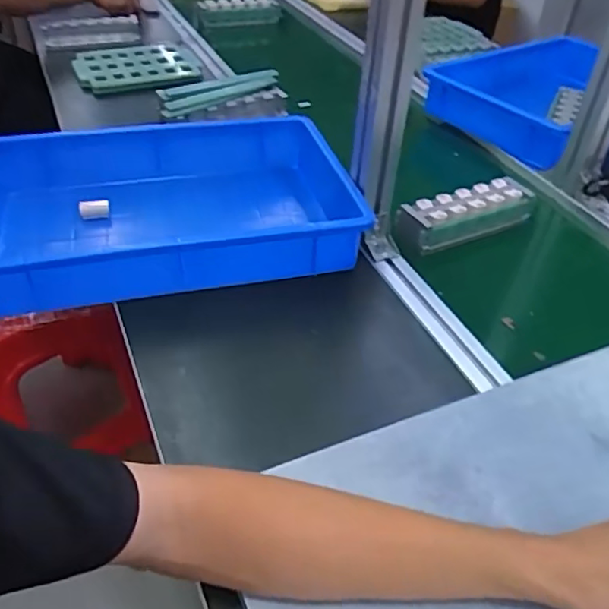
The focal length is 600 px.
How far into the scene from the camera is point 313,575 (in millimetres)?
378

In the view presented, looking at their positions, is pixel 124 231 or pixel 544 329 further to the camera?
pixel 544 329

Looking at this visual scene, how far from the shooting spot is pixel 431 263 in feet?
2.655

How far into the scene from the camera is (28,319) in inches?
38.88

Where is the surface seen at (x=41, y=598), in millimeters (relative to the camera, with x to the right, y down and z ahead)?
(-469, 525, 1071)

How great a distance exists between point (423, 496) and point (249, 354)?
25.4cm

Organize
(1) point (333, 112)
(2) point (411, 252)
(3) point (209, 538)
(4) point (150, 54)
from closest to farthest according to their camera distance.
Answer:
(3) point (209, 538)
(2) point (411, 252)
(4) point (150, 54)
(1) point (333, 112)

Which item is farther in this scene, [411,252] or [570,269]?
[570,269]

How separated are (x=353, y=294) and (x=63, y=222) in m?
0.393

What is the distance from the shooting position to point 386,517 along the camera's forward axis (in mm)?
394

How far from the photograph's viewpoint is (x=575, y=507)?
46.3 cm

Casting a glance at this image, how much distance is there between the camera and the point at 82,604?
1083 millimetres

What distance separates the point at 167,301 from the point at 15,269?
155 millimetres

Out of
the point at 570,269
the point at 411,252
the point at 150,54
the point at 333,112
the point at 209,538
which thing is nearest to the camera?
the point at 209,538

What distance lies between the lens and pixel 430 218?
0.758 meters

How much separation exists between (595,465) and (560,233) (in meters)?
0.551

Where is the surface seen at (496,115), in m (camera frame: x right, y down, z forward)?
(0.311, -0.307, 0.973)

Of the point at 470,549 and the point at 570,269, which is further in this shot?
the point at 570,269

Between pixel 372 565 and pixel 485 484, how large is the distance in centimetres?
13.7

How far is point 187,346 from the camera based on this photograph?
0.638 m

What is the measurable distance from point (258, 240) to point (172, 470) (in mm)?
294

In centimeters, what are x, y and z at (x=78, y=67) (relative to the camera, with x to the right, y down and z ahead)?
(-43.9, -46.1, 116.8)

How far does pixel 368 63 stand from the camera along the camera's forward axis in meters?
0.637
